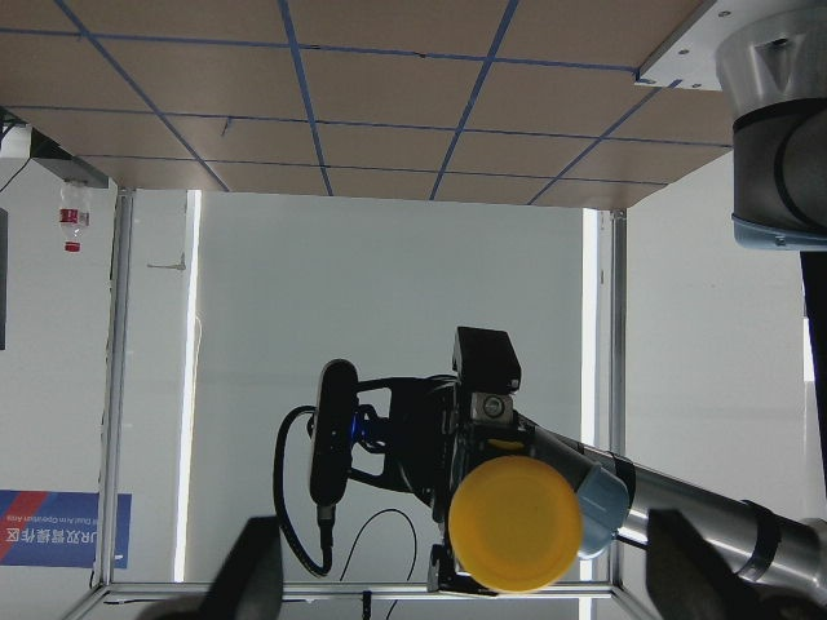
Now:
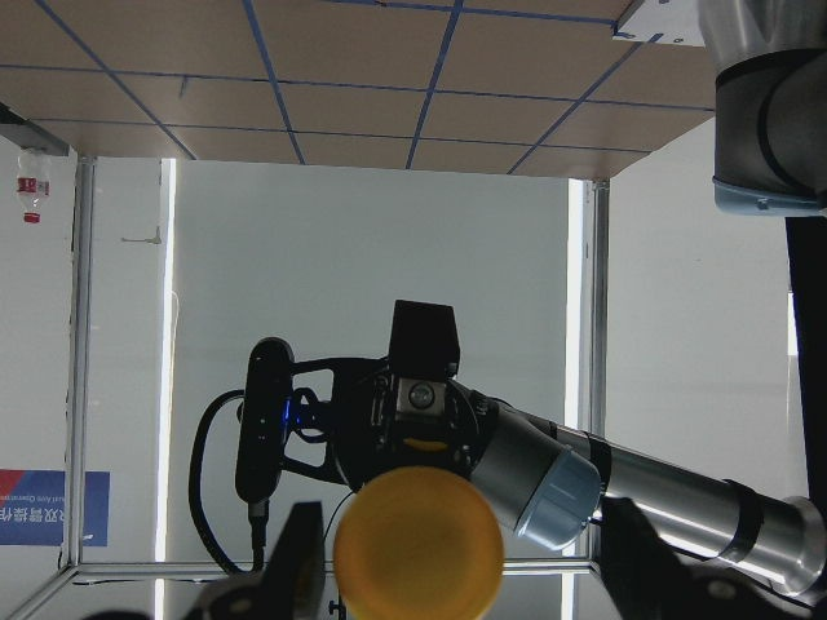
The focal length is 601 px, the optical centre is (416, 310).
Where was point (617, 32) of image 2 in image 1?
[638, 79]
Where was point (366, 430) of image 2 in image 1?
[436, 449]
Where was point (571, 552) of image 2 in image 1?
[590, 575]
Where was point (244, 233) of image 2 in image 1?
[266, 259]
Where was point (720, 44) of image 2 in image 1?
[737, 92]
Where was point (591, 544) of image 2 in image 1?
[612, 567]
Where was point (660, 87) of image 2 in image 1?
[678, 126]
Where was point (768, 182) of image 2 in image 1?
[784, 221]
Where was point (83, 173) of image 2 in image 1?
[122, 205]
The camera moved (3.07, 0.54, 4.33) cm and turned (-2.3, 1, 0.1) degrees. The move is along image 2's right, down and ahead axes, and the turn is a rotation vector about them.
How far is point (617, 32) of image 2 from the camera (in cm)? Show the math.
Match in image 1: (638, 79)
Lens distortion: small
Corrected for the turn = (638, 79) rotated by (2.3, -1, -0.1) degrees = (629, 52)
Parallax in y = 52 - 32 = 20 px
Pixels from centre = 52 - 310 = -258 px
Depth = (focal length · move down - pixels from centre · move ahead) / parallax = (601 · 0.54 - (-258) · 4.33) / 20 = (324.54 - (-1117.14)) / 20 = 1441.68 / 20 = 72.1 cm
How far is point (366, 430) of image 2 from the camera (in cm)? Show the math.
Match in image 1: (436, 449)
Lens distortion: small
Corrected for the turn = (436, 449) rotated by (2.3, -1, -0.1) degrees = (426, 424)
Parallax in x = 426 - 366 = 60 px
Pixels from centre = 426 - 416 = 10 px
Depth = (focal length · move right - pixels from centre · move ahead) / parallax = (601 · 3.07 - 10 · 4.33) / 60 = (1845.07 - 43.3) / 60 = 1801.77 / 60 = 30.0 cm
